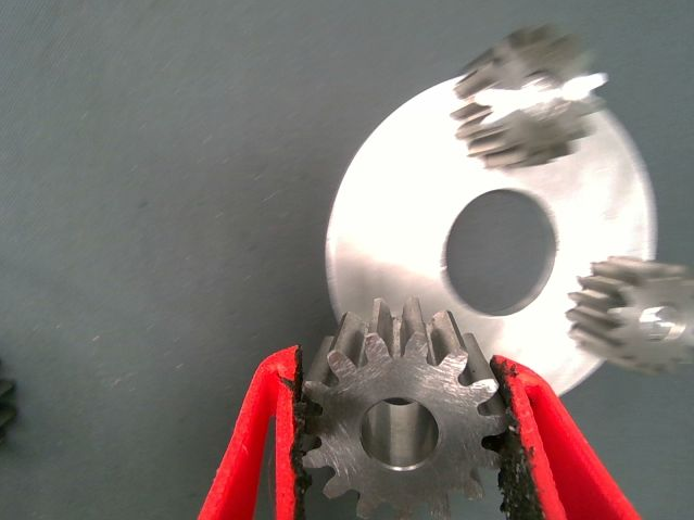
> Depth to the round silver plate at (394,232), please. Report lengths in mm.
around 163 mm
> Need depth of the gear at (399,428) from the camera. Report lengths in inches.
around 3.5 in
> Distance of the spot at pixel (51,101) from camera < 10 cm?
nope
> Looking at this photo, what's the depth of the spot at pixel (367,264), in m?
around 0.163 m
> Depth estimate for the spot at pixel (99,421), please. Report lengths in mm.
around 163 mm
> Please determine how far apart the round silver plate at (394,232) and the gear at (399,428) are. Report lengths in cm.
around 8.8 cm
